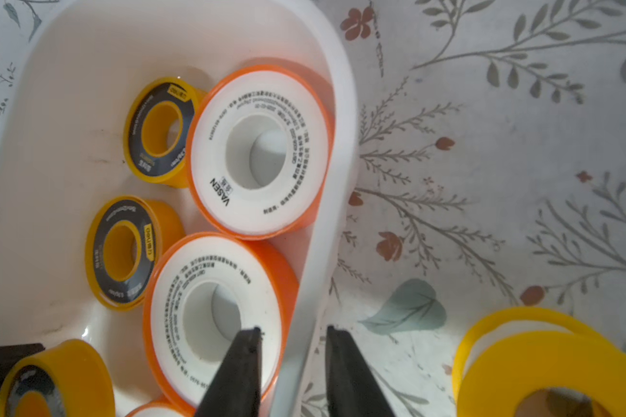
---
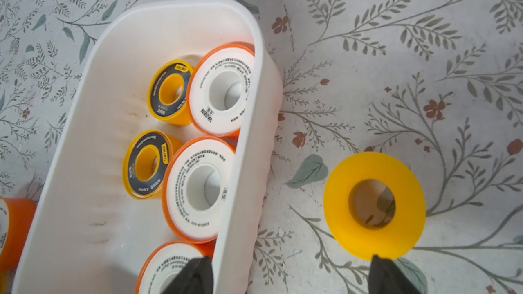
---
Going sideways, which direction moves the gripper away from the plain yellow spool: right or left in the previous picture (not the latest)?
right
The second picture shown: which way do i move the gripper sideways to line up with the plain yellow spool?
right
